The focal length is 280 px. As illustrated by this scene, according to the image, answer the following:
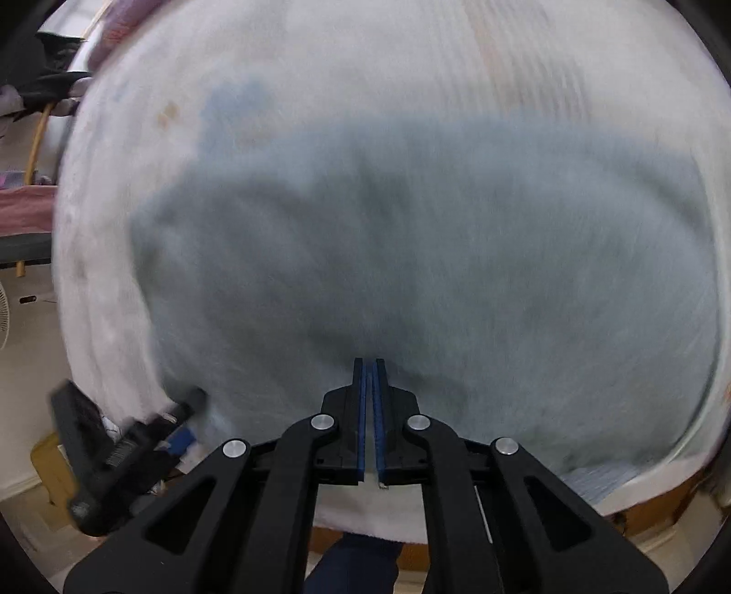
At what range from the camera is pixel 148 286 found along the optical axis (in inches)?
8.42

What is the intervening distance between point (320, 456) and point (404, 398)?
0.129 ft

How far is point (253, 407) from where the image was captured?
0.184 meters

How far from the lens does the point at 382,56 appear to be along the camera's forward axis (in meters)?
0.128

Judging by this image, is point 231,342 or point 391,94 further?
point 231,342

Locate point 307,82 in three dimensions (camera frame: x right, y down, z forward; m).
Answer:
(-0.038, -0.142, 0.144)

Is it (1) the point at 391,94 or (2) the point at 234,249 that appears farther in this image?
(2) the point at 234,249

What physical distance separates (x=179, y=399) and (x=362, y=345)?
0.659ft

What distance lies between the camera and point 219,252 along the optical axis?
7.04 inches

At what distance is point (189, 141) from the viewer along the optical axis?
0.179 m

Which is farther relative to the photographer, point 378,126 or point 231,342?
point 231,342

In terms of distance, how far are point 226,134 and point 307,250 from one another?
4.64 inches

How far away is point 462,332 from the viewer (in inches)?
5.45

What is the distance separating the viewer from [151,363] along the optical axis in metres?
0.230

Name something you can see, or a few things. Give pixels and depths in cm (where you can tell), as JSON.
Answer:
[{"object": "grey sweatshirt", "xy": [411, 251], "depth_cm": 14.1}, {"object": "fan", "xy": [4, 315]}]

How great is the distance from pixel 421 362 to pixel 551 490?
4.01 inches

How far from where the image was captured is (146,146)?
0.199 m

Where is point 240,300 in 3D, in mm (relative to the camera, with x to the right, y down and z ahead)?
(-84, 2, 177)
